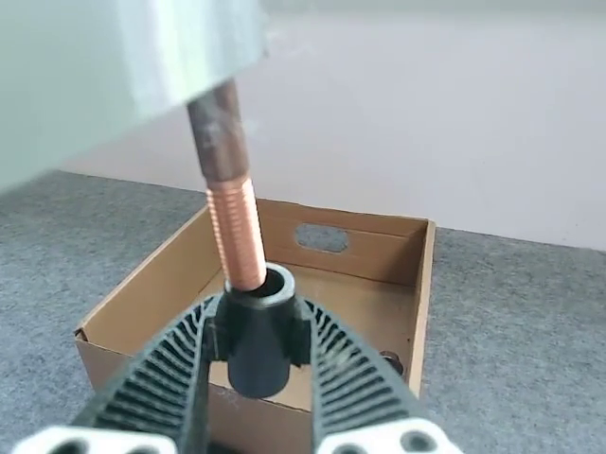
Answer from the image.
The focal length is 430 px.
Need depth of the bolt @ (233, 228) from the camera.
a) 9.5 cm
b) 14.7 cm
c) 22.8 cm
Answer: a
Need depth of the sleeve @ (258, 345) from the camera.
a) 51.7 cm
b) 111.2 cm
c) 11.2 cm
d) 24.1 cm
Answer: c
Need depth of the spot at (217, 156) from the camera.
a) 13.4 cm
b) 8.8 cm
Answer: b
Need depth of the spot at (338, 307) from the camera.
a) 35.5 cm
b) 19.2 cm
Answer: a
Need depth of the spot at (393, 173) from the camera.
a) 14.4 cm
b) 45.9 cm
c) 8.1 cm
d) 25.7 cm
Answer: b
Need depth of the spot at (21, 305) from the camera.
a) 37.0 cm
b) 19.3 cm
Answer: a
